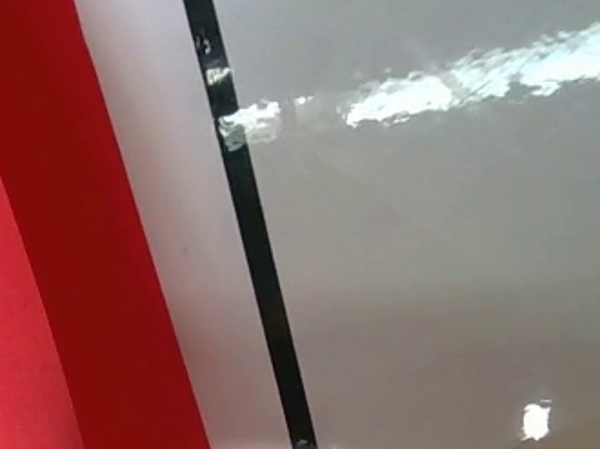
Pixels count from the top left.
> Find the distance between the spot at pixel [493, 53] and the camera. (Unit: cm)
Close to 6.9 cm.
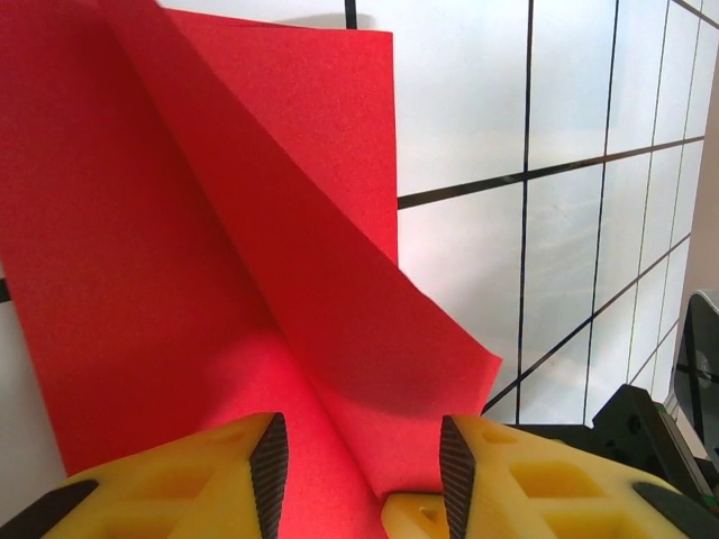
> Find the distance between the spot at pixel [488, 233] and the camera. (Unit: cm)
Close to 17.9 cm.
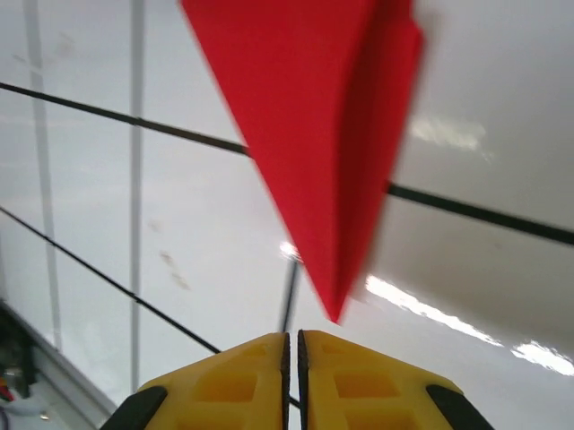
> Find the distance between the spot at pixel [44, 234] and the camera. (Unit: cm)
Close to 25.5 cm.
